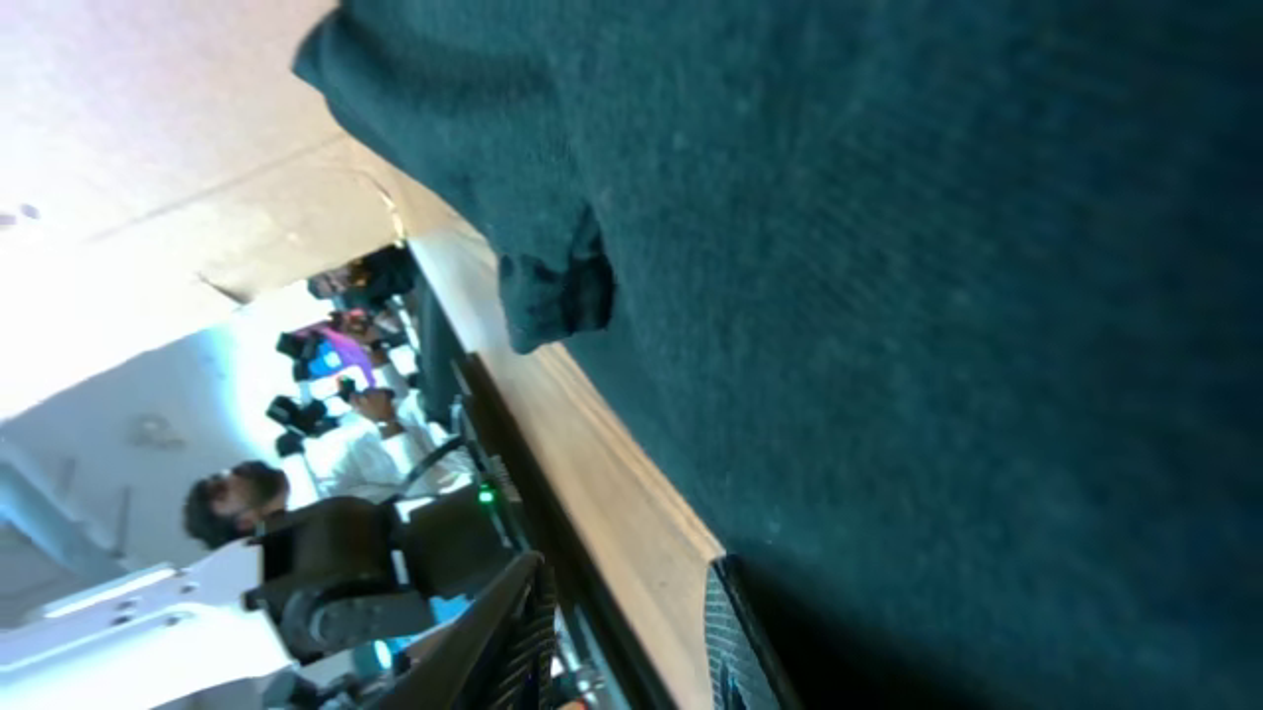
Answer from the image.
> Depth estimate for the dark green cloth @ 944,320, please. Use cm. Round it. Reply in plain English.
It's roughly 5 cm from the lens.
